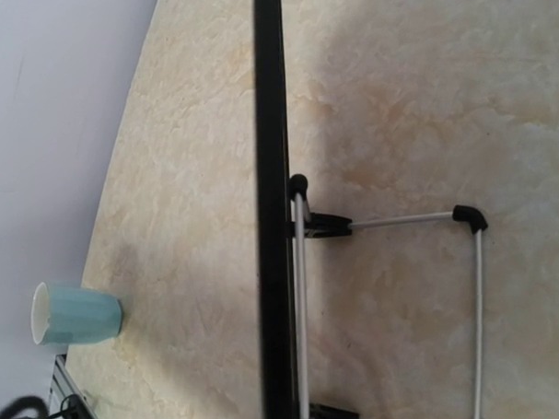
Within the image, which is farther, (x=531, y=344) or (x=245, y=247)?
(x=245, y=247)

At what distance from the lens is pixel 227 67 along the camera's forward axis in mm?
555

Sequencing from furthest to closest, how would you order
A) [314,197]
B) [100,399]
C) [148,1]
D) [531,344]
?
[148,1] → [100,399] → [314,197] → [531,344]

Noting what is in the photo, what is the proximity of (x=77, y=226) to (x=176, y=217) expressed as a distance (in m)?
0.330

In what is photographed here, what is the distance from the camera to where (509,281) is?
0.276 meters

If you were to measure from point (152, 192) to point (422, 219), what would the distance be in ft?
1.356

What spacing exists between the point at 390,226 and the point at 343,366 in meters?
0.115

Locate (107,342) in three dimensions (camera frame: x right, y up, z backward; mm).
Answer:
(-257, -198, -663)

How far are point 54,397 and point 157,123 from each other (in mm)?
557

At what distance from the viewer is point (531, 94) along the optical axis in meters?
0.284

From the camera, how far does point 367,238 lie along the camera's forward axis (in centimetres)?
36.2

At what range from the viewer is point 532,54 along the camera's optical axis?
0.286 metres

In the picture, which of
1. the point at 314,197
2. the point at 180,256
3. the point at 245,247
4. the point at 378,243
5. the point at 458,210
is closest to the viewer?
the point at 458,210

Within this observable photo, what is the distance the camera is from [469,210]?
0.302 meters

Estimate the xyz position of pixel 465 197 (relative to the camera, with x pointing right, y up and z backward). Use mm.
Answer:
(127, 8, -309)

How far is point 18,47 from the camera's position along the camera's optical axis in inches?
26.60

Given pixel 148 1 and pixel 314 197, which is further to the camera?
pixel 148 1

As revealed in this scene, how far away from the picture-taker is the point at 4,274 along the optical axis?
72.8 centimetres

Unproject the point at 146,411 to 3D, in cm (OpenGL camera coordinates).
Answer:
(-16.6, -25.4, -55.2)

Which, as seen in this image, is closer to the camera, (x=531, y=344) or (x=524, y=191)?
(x=531, y=344)

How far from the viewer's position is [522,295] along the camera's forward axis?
26.8 centimetres

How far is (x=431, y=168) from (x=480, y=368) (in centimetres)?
14.3

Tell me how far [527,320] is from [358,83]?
0.776ft
